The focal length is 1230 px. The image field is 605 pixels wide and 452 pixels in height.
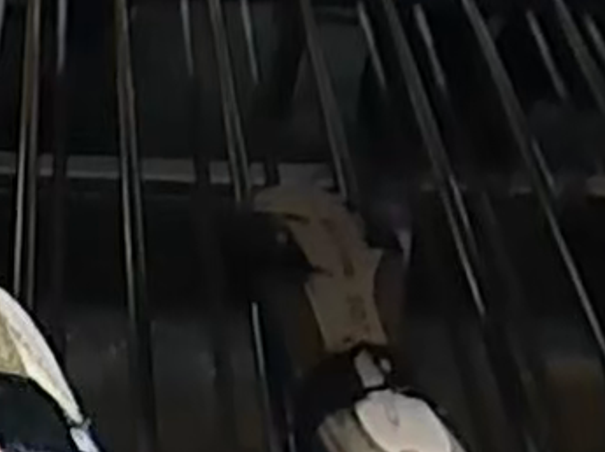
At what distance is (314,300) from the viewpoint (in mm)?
593

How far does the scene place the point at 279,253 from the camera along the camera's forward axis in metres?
0.61

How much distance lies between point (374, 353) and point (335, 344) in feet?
0.06

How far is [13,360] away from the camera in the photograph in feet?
1.04

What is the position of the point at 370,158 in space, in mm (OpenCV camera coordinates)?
(73, -73, 1351)

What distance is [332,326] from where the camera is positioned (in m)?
0.59

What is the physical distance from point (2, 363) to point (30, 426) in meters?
0.02

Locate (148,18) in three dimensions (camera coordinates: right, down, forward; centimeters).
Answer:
(-17.1, -23.1, 135.4)

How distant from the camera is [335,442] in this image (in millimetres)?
542

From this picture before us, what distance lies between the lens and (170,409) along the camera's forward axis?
3.577ft

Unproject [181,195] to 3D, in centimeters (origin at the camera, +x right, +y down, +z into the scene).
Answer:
(-11.1, -2.8, 112.5)

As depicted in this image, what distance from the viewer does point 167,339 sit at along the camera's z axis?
1.11 m

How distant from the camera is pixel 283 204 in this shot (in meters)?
0.66

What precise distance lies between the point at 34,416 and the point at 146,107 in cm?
106.5

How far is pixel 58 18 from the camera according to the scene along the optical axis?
4.129 ft
